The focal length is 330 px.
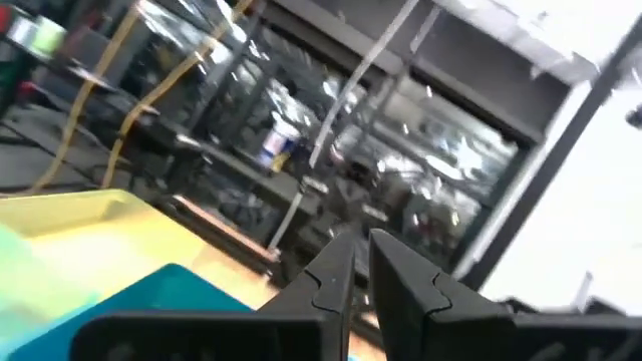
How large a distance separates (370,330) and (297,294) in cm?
83.1

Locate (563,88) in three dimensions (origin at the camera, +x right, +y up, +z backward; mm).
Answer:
(1545, 612, -2067)

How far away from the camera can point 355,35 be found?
2287 millimetres

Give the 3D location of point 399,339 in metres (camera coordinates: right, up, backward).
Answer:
(0.017, -0.035, -0.072)

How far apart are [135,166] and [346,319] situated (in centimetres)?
375.1

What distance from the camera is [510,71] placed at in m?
2.104

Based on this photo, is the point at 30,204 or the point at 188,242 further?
the point at 188,242

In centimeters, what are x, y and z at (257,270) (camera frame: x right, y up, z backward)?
(-16.0, -20.8, -77.8)

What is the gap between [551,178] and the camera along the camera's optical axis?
0.748 metres

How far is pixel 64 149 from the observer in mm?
3069

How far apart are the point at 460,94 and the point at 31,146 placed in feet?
11.428

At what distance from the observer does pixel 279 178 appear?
1311 mm

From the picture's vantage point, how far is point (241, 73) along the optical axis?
114.83 inches

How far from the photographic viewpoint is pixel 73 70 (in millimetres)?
2066

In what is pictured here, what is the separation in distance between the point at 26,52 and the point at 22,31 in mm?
132

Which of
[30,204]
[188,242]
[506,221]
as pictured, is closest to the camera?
[30,204]

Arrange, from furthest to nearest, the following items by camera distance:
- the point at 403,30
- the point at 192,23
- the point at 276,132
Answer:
the point at 192,23 → the point at 403,30 → the point at 276,132

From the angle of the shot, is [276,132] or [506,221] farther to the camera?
[276,132]

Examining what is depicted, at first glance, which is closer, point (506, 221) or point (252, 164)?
point (506, 221)

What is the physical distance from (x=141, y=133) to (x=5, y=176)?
104.4cm

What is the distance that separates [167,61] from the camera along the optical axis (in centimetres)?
321.8

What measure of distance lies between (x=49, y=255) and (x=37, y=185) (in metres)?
2.516

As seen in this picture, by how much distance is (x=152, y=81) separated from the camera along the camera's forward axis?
3250 mm
